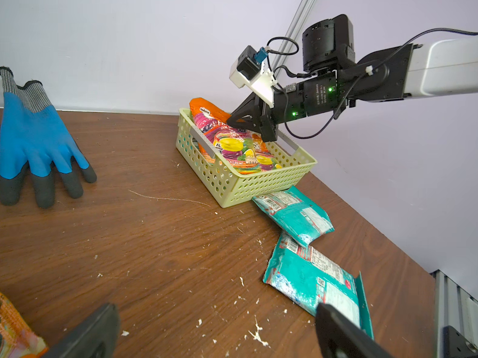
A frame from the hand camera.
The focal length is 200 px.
Prompt: Of the gripper's right or left sides in the wrist camera view, which one lacks the teal glossy candy packet at (291, 209)?
Response: left

Prompt: Were the teal glossy candy packet at (291, 209) moved across to the gripper's other side, would it appear right of the gripper in the image?
Response: no

